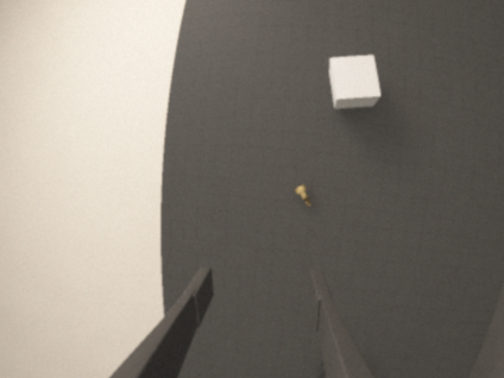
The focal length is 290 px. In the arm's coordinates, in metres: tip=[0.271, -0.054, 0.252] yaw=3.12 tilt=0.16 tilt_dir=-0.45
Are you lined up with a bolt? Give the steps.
Bolt: at (303, 194)
Going straight down, the gripper lands at: (297, 218)
Gap right in the picture ≈ 0.008 m
Gap up in the picture ≈ 0.034 m
Picture right, in the arm's axes = (cos(yaw), sin(yaw)) = (cos(3.12), sin(3.12)) = (-1.000, 0.022)
Picture up, in the arm's axes = (-sin(yaw), cos(yaw)) = (-0.022, -1.000)
Move = gap right · picture right + gap up · picture up = 0.008 · (-1.000, 0.022) + 0.034 · (-0.022, -1.000) = (-0.009, -0.034) m
New position = tip + move = (0.271, -0.054) + (-0.009, -0.034) = (0.262, -0.088) m
Distance to move = √((-0.009)² + (-0.034)²) = 0.035 m
Lined up (within 0.02 m)? 0.035 ≥ 0.02, so no
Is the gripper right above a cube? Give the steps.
Cube: at (354, 81)
Going straight down, the gripper lands at: (297, 218)
Gap right in the picture ≈ 0.069 m
Gap up in the picture ≈ 0.175 m
Picture right, in the arm's axes = (cos(yaw), sin(yaw)) = (cos(3.12), sin(3.12)) = (-1.000, 0.022)
Picture up, in the arm's axes = (-sin(yaw), cos(yaw)) = (-0.022, -1.000)
Move = gap right · picture right + gap up · picture up = 0.069 · (-1.000, 0.022) + 0.175 · (-0.022, -1.000) = (-0.073, -0.173) m
New position = tip + move = (0.271, -0.054) + (-0.073, -0.173) = (0.198, -0.227) m
Distance to move = √((-0.073)² + (-0.173)²) = 0.188 m
Lined up (within 0.02 m)? 0.188 ≥ 0.02, so no
